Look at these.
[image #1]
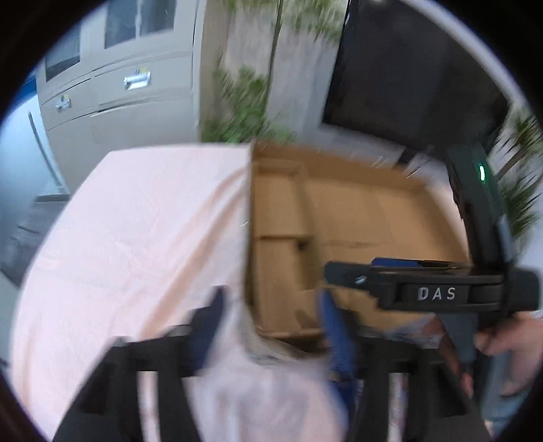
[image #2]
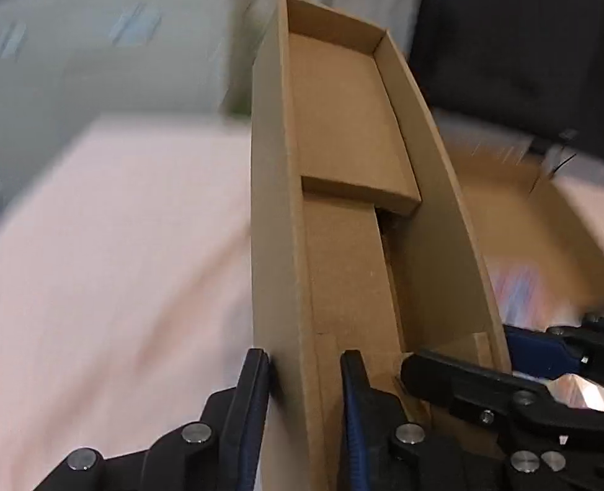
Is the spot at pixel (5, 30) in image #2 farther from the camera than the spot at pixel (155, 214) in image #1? Yes.
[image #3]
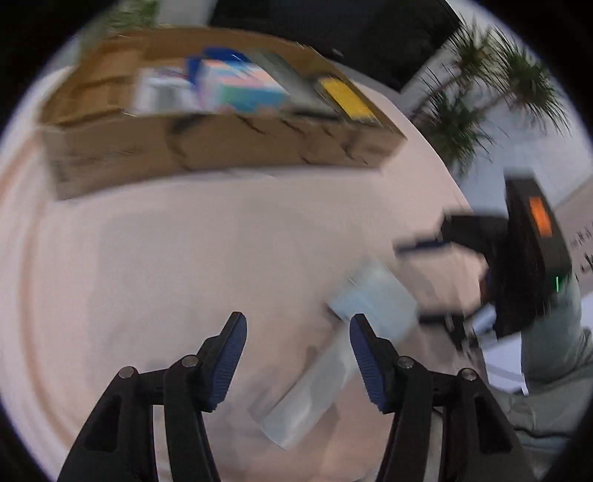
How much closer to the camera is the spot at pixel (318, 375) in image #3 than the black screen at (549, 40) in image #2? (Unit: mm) 577 mm.
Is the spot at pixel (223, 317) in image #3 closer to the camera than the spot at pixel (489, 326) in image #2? No.
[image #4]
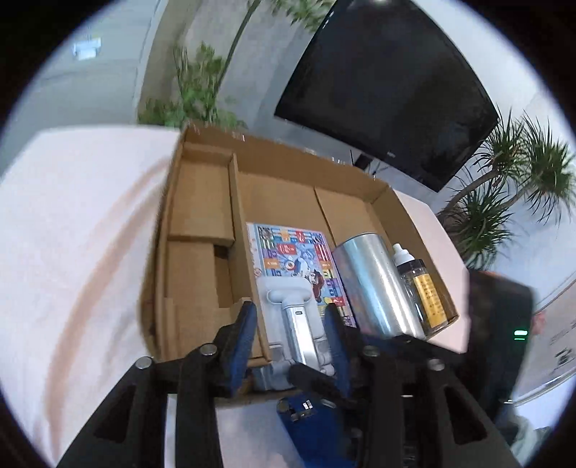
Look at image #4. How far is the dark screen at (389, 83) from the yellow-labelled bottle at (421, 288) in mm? 761 mm.
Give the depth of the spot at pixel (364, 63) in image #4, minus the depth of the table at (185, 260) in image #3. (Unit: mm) 373 mm.
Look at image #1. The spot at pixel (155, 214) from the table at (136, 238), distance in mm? 56 mm.
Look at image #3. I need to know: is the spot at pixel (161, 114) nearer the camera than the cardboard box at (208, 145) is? Yes.
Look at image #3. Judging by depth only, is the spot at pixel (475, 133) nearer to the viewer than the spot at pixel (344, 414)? No.
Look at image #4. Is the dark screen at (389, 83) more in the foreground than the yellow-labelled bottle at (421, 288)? No.
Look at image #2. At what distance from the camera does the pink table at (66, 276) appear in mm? 359 mm.
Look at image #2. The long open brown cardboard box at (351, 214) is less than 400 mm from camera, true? Yes.
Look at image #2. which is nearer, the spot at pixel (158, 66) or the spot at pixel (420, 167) The spot at pixel (420, 167).
